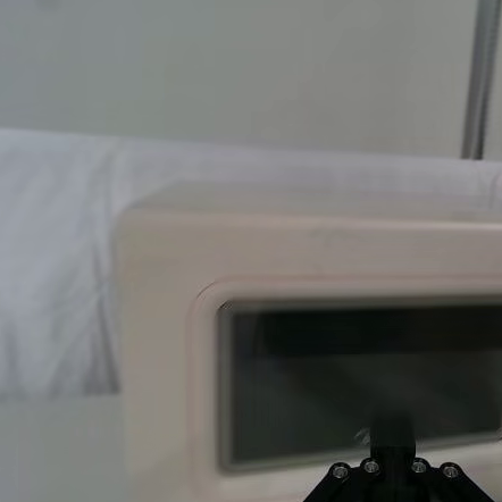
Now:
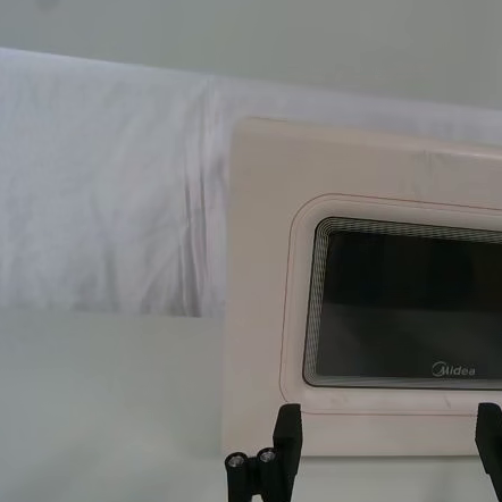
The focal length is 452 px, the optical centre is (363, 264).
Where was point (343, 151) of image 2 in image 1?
[237, 234]
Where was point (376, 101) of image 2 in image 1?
[291, 155]
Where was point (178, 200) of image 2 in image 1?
[87, 269]
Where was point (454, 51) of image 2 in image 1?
[368, 99]
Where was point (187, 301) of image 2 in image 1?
[105, 375]
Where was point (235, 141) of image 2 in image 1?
[119, 233]
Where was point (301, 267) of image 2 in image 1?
[204, 354]
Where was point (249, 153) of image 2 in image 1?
[135, 245]
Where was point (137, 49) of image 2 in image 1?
[36, 109]
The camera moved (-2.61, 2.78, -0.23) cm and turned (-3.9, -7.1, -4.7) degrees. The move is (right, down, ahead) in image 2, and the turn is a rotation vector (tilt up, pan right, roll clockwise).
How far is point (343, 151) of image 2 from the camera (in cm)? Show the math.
In image 1: (237, 234)
Lens distortion: small
With the camera's turn undone = (237, 234) rotated by (3.9, 7.1, 4.7) degrees = (299, 196)
Parallax in y = 196 - 151 = 45 px
Pixels from centre = 196 - 264 = -68 px
Depth = (focal length · move down - pixels from centre · move ahead) / parallax = (452 · 2.78 - (-68) · (-0.23)) / 45 = (1256.56 - 15.64) / 45 = 1240.92 / 45 = 27.6 cm
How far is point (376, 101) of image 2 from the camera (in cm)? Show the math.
In image 1: (291, 155)
Lens distortion: small
With the camera's turn undone = (291, 155) rotated by (3.9, 7.1, 4.7) degrees = (357, 120)
Parallax in x = 357 - 376 = -19 px
Pixels from centre = 357 - 363 = -6 px
Depth = (focal length · move right - pixels from centre · move ahead) / parallax = (452 · (-2.61) - (-6) · (-0.23)) / (-19) = (-1179.72 - 1.38) / (-19) = -1181.1 / (-19) = 62.2 cm
